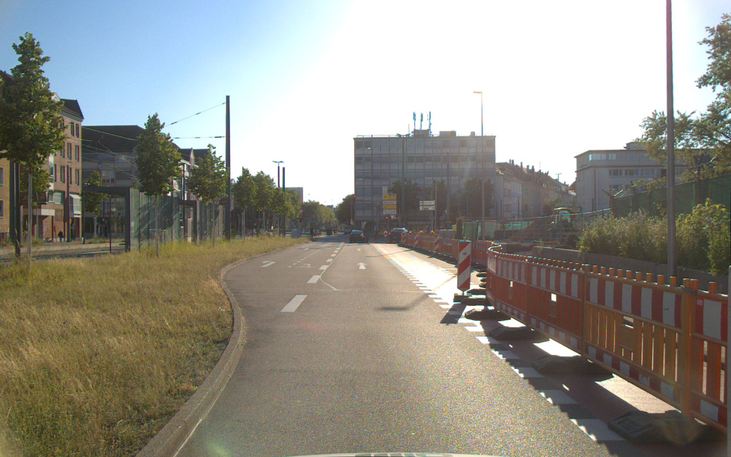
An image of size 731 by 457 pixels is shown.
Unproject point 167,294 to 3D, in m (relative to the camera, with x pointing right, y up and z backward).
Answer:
(-4.17, -1.35, -12.55)

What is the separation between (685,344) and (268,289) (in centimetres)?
1176

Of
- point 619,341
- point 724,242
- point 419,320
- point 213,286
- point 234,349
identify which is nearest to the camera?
point 619,341

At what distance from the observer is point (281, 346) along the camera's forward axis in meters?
8.03

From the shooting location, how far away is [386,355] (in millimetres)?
7540

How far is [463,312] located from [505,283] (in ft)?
4.57

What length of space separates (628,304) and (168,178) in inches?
872

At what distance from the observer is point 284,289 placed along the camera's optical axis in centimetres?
1564

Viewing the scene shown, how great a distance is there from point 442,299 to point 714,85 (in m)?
48.8

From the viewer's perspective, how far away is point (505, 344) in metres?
8.35

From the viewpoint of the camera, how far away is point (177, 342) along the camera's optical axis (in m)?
7.31

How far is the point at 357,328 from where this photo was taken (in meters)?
9.58

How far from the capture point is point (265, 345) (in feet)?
26.7

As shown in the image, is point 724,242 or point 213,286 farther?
point 213,286

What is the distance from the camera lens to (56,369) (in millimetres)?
5548

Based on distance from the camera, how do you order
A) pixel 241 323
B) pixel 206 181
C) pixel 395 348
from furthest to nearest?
pixel 206 181
pixel 241 323
pixel 395 348

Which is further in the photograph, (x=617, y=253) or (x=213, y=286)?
(x=617, y=253)

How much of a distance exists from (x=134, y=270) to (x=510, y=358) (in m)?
14.4

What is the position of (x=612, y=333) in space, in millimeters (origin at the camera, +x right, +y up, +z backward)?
(2428, -1049, -6208)

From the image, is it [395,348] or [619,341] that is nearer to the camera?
[619,341]

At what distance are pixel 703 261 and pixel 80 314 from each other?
38.4 ft

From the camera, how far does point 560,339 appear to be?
7.66 m

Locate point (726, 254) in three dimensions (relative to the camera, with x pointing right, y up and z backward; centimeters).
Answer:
(644, -51, -1115)
